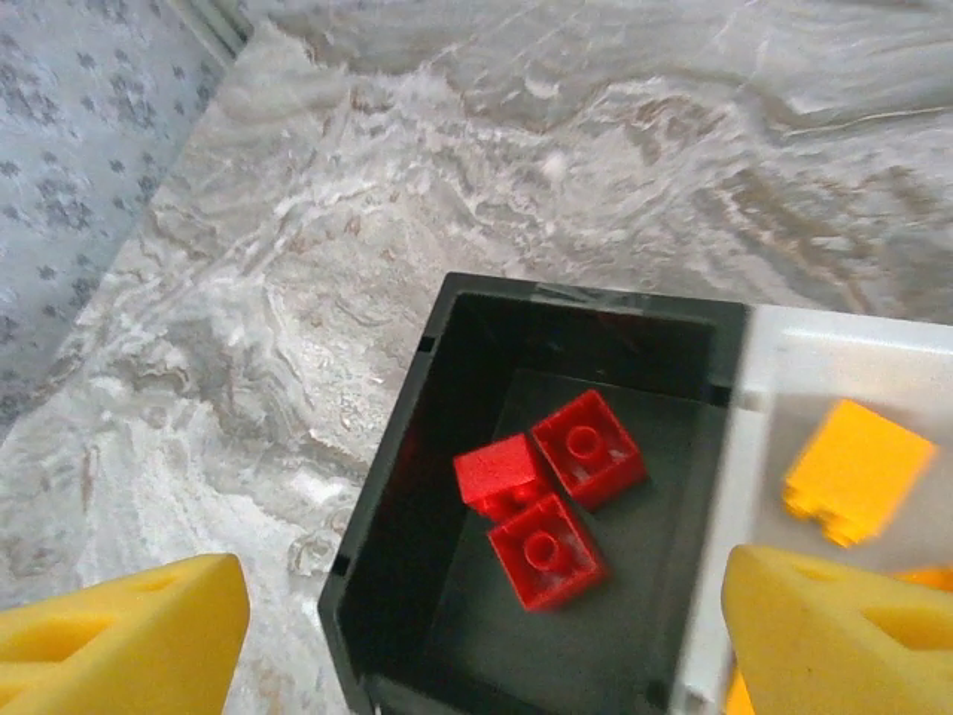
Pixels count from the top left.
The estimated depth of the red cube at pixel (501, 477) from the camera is 9.1 in.
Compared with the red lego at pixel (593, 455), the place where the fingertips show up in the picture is lower.
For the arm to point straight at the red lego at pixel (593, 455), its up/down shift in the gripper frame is 2.3 in down.
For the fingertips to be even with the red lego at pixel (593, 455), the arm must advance 4.7 in.
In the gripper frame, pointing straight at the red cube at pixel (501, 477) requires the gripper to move down.
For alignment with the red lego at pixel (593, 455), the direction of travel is right.
